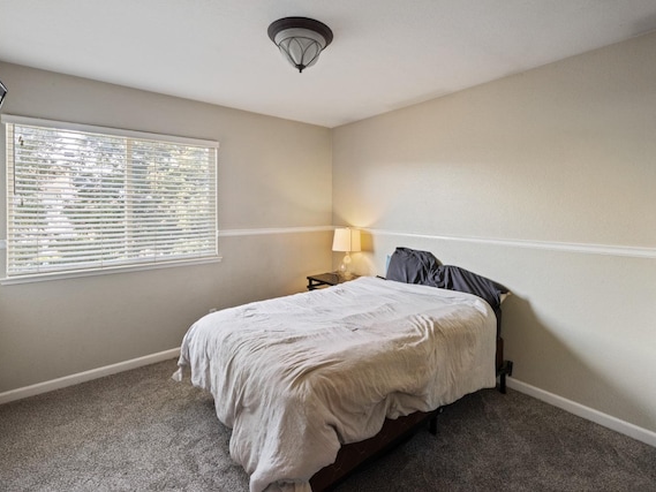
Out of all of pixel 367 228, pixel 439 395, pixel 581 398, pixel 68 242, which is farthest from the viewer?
pixel 367 228

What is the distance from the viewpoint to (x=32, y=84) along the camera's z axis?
8.69 ft

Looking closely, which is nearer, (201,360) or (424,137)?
(201,360)

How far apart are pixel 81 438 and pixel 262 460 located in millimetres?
1436

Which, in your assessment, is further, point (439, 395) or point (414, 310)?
point (414, 310)

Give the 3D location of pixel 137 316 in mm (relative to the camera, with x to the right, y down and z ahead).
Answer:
(-1704, 632, 3177)

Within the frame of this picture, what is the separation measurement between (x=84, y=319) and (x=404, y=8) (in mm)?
3241

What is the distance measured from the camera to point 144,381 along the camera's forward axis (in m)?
2.89

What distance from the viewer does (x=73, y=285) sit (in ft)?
9.39

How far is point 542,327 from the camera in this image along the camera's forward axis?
2.54 m

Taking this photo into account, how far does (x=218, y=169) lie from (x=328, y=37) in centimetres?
191

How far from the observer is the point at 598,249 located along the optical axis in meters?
2.24

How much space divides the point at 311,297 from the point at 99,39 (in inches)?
88.7

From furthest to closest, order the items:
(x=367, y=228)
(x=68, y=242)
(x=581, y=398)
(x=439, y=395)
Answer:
(x=367, y=228)
(x=68, y=242)
(x=581, y=398)
(x=439, y=395)

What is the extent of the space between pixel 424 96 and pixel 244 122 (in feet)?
6.13

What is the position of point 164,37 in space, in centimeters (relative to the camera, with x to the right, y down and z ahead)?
(-102, -130, 220)

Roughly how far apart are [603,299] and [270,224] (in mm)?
3118

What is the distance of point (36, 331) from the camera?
2.74 meters

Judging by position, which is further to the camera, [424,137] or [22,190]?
[424,137]

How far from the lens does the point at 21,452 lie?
6.78ft

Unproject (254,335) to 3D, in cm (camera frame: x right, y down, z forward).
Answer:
(-43, 52, 203)

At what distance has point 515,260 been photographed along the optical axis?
2685mm

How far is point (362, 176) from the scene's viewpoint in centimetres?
404
